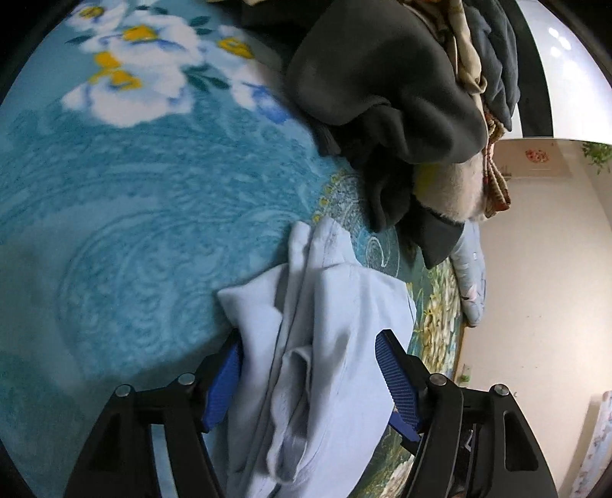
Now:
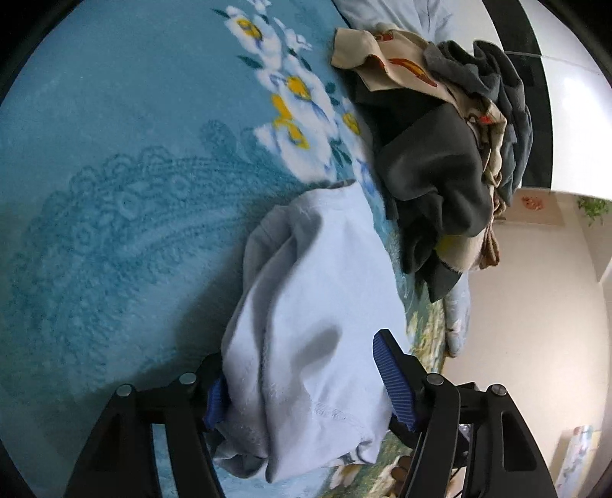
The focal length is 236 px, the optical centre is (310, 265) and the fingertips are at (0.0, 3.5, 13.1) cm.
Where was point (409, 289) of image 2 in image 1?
[388, 254]
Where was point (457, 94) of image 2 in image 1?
out of view
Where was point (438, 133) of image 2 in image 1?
[356, 19]
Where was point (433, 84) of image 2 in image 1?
out of view
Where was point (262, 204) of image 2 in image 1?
[59, 172]
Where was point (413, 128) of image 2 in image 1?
[319, 26]
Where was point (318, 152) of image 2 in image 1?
[159, 86]
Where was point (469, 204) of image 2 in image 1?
[443, 115]
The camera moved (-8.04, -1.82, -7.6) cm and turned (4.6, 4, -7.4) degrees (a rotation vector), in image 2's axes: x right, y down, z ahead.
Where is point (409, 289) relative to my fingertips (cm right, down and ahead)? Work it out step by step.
Match in image 1: (388, 254)
Lens distortion: too large to triangulate
Estimated depth ≈ 34.0 cm
Right of the camera ≈ 15.2 cm
Down from the camera ≈ 3.6 cm
Offset = (right, down, depth) − fingertips = (15.2, 3.6, 34.0) − (0.0, 3.5, 13.1) = (15.2, 0.1, 20.9) cm
Between the fingers? no
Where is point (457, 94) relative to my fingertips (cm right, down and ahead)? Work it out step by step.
Match in image 1: out of view, so can't triangulate
Estimated depth ≈ 16.2 cm
Right of the camera ≈ 15.6 cm
Down from the camera ≈ -18.1 cm
Offset = (right, down, depth) − fingertips = (15.6, -18.1, 16.2) − (0.0, 3.5, 13.1) = (15.6, -21.6, 3.1) cm
Between the fingers? no
